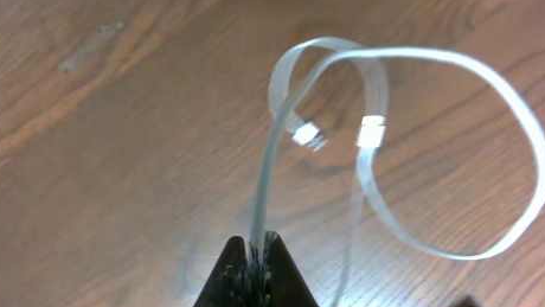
Estimate how far from the lens the surface at (x=453, y=232) is. Give it in cm. Answer: 38.6
From the camera, how far is the surface at (x=258, y=141)? Give it in cm. Answer: 38.5
Camera-to-surface at (x=114, y=17) range? Give it in cm. Answer: 38.4
Distance of the surface at (x=180, y=32) from the lens? Give it in cm. Answer: 38.4
